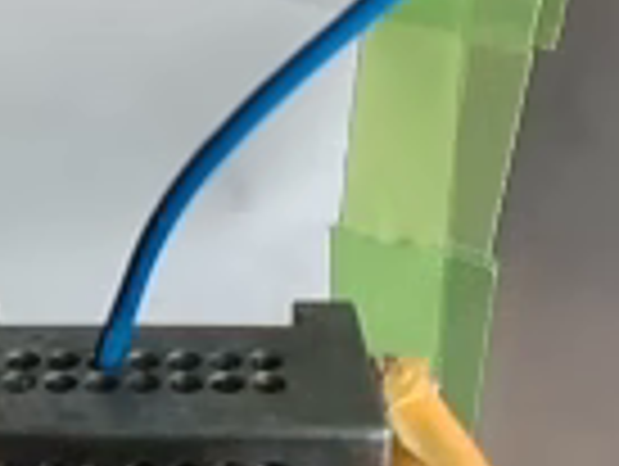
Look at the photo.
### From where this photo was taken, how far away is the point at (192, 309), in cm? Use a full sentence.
The camera sees the point at (192, 309) at a depth of 40.8 cm.

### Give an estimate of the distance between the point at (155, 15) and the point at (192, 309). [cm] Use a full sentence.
The distance of the point at (155, 15) from the point at (192, 309) is about 10.2 cm.

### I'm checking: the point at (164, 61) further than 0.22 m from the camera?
Yes.

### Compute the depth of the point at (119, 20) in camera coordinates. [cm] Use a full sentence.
Along the camera's viewing axis, the point at (119, 20) is 34.9 cm out.

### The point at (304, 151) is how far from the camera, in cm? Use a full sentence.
The camera sees the point at (304, 151) at a depth of 35.4 cm.

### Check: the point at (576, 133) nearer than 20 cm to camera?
No.

